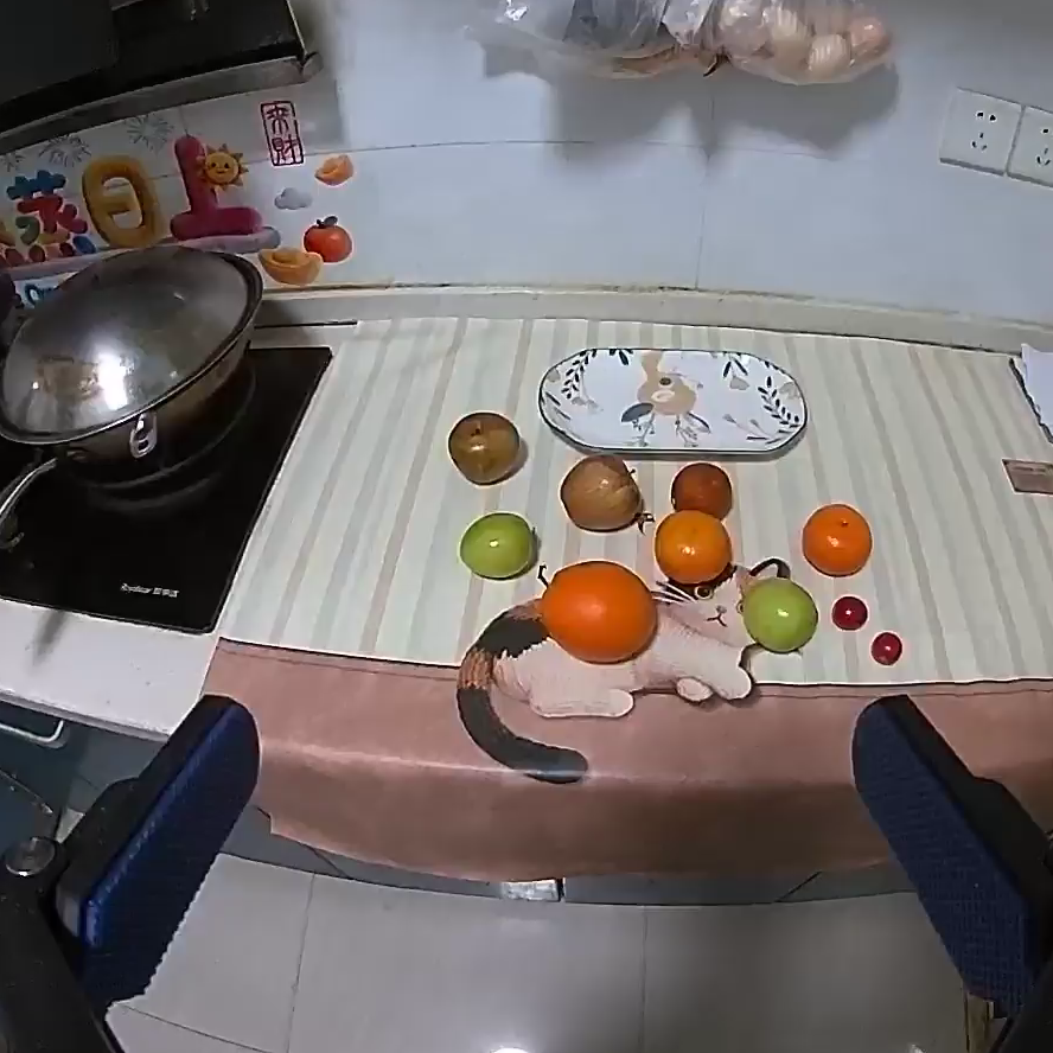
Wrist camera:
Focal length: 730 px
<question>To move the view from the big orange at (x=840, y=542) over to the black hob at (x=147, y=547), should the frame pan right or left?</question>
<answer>left</answer>
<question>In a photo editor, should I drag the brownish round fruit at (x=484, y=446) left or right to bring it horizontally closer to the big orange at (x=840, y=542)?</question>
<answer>right</answer>
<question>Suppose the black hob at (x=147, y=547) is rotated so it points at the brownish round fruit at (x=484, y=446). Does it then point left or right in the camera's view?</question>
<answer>right</answer>
